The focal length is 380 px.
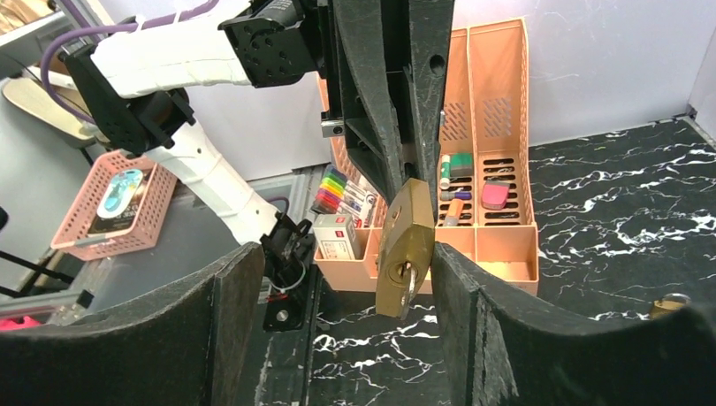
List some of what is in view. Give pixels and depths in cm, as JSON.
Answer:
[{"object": "small key", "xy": [413, 279], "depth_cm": 14.6}]

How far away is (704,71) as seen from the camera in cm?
68.1

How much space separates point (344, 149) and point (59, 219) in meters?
2.368

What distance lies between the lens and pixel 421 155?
0.186 meters

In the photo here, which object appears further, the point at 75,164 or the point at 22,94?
the point at 75,164

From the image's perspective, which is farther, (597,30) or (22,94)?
(22,94)

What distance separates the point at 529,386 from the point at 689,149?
823 mm

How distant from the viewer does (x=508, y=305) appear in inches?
3.21

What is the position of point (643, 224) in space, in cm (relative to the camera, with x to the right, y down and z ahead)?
(44.6, 3.3, 58.3)

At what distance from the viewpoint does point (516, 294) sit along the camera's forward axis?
0.090 metres

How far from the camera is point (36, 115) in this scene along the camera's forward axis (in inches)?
84.27

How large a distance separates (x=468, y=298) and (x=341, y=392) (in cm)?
50.4

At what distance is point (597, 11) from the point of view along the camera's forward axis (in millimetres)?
627

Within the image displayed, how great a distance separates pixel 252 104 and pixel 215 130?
11.7 cm

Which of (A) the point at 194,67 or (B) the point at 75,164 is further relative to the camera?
(B) the point at 75,164

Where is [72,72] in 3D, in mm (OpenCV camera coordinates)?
(-294, -134, 397)

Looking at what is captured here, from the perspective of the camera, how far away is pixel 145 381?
6.8cm

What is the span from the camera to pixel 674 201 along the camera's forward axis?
0.596 metres
